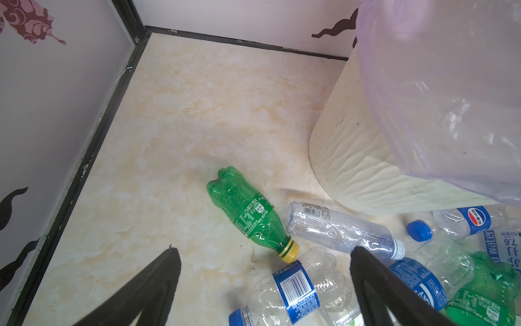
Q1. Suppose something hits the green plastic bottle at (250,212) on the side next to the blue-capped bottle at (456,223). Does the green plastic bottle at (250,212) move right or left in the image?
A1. Left

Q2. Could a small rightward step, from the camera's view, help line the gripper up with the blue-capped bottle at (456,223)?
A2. Yes

